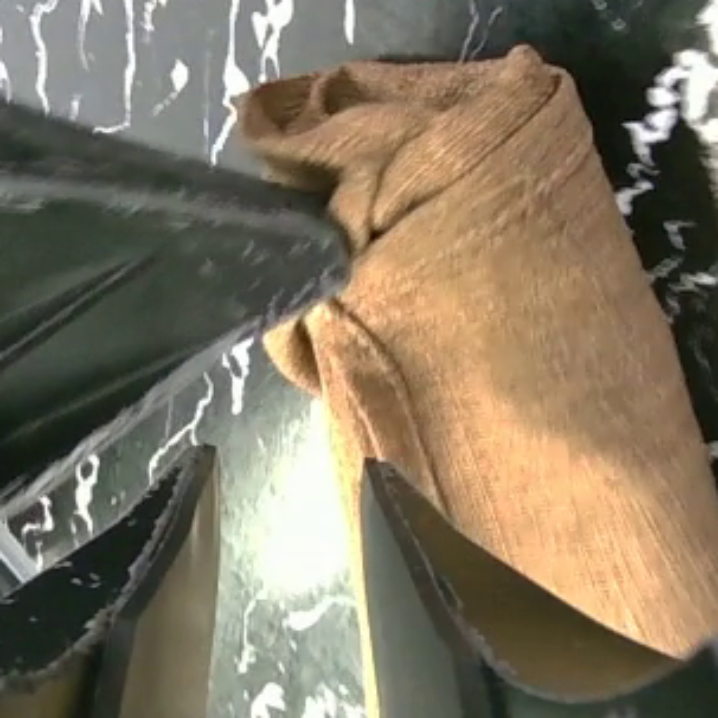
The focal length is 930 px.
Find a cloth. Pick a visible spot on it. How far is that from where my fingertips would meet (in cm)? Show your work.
Where the fingertips would meet: pixel (280, 474), depth ≈ 14.9 cm
Cloth: pixel (489, 356), depth ≈ 16.0 cm
Forward = object depth − fingertip depth = 16.0 − 14.9 = 1.1 cm
Right of the fingertips ≈ 3.6 cm
Down from the fingertips ≈ -1.9 cm
Total distance = √(forward² + right² + down²) = √(1.1² + 3.6² + (-1.9)²) = 4.2 cm
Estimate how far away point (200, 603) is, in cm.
11.6
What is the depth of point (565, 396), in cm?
15.6
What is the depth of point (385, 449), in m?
0.18
